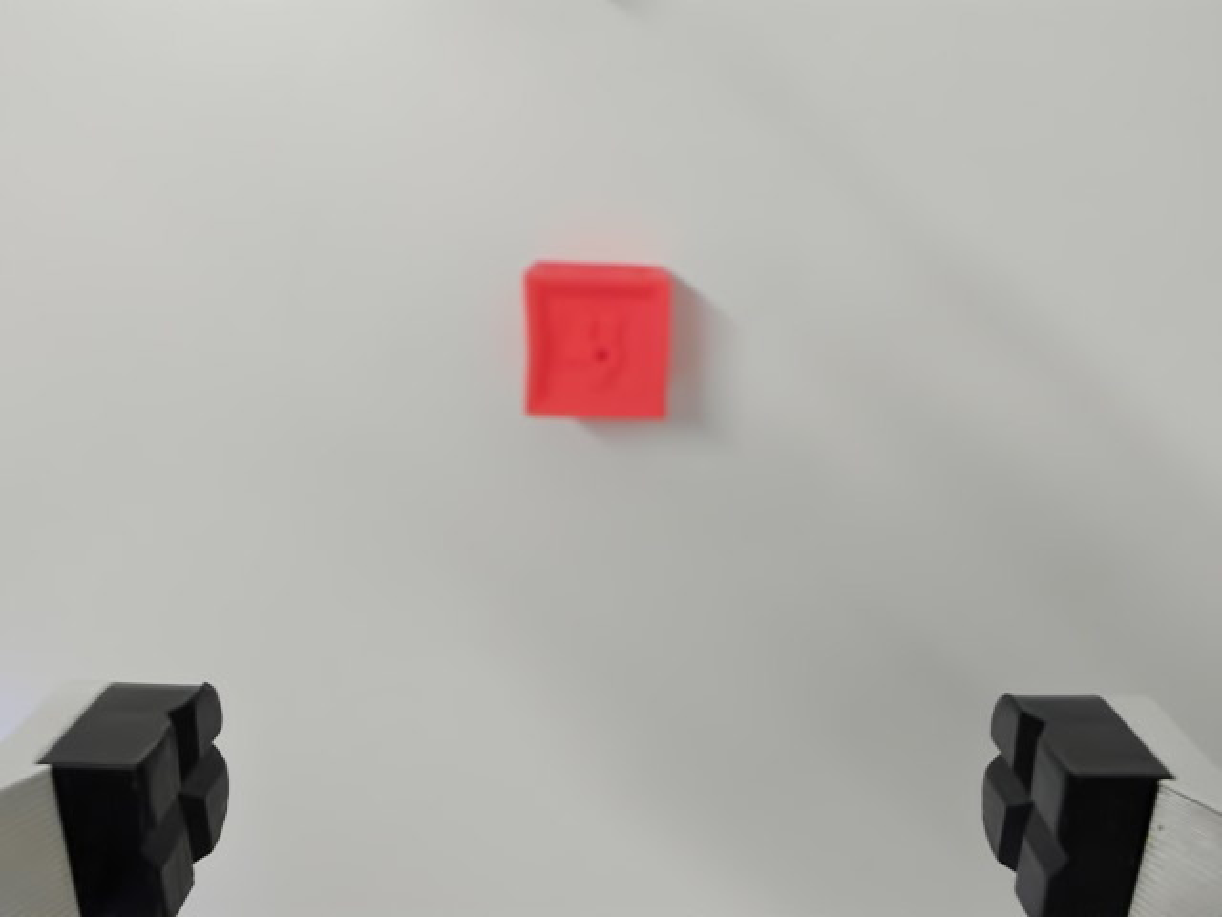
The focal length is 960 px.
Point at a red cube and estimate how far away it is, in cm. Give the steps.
Position in the image: (596, 316)
Opposite edges: (594, 417), (599, 267)
Size in the image = sqrt((599 - 594)^2 + (417 - 267)^2) = 150 px
True size ≈ 5.6 cm
Distance from the camera = focal length * true size / size in the image = 960 * 5.6 / 150 = 35.8 cm
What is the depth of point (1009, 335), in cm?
40.5
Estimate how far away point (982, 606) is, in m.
0.439
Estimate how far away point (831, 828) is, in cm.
47.0
